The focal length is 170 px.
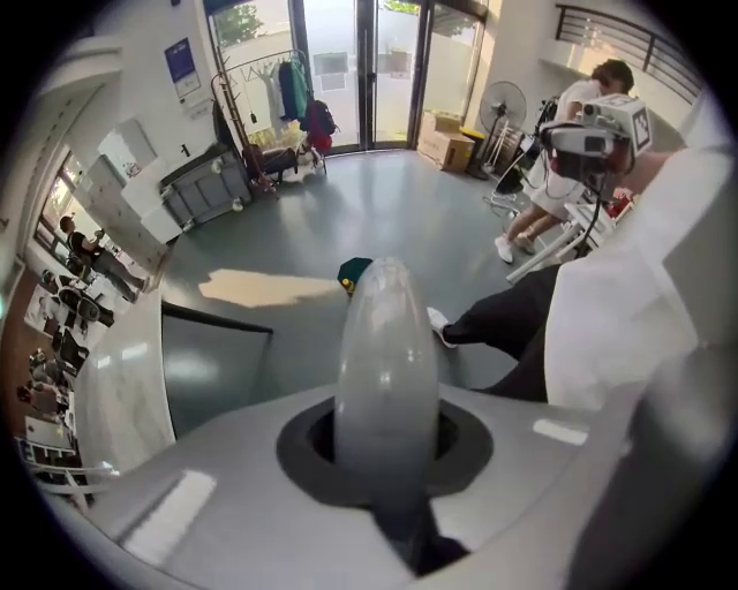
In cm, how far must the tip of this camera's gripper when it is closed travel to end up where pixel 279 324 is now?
108.8

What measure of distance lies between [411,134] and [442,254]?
93.59 inches

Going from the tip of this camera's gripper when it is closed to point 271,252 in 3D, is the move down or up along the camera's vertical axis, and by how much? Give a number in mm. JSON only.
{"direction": "up", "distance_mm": 396}

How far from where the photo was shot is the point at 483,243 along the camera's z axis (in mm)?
1369

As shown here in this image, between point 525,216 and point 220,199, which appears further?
point 220,199

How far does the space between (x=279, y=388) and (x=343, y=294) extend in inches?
26.92

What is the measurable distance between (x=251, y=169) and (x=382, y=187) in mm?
1582

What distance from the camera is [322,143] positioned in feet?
5.352

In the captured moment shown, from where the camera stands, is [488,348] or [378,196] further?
[378,196]

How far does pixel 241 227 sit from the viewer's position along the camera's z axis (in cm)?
145.9

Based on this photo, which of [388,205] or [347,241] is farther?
[388,205]

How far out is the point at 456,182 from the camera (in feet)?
6.170

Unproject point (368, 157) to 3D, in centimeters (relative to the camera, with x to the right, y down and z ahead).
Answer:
(-5.9, -202.3, 216.4)

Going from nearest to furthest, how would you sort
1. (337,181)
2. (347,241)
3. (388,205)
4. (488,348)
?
1. (488,348)
2. (347,241)
3. (388,205)
4. (337,181)

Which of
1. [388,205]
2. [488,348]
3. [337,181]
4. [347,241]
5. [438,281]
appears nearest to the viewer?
[488,348]

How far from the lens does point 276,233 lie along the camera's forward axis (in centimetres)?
139.6

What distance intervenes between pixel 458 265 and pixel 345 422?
138.4cm

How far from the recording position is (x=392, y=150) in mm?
2316

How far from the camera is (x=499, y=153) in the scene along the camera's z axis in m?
1.966

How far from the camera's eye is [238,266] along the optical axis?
1227mm

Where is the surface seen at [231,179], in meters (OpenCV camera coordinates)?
(-1.530, -1.255, 1.366)

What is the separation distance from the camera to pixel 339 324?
1.024 m

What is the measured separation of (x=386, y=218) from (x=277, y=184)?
155.5cm

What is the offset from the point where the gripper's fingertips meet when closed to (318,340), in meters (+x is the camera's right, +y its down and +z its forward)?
(-0.321, 0.216, 0.864)

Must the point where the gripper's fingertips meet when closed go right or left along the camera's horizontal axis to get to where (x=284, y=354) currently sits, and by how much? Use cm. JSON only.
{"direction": "left", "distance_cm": 52.5}

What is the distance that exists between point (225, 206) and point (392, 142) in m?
2.544

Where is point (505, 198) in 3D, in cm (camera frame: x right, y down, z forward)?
(176.4, -127.4, 179.7)
